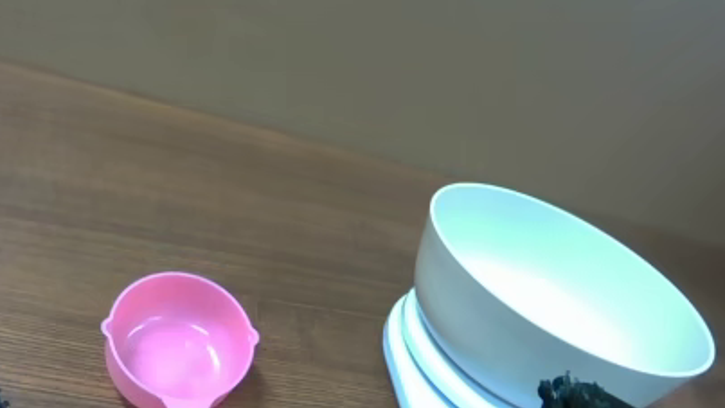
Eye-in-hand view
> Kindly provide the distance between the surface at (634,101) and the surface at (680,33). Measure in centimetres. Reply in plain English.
The estimated distance from the surface at (680,33) to the surface at (634,101) is 8.2 centimetres.
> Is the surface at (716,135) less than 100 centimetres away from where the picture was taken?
yes
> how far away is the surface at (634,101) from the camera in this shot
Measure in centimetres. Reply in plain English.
The distance between the lens and the surface at (634,101) is 69.8 centimetres.
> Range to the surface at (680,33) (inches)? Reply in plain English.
From the viewpoint of this photo, the surface at (680,33) is 26.1 inches away.
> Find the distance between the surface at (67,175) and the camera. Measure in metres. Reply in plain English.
The range from the camera to the surface at (67,175) is 0.412 metres.
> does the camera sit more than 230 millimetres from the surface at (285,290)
yes
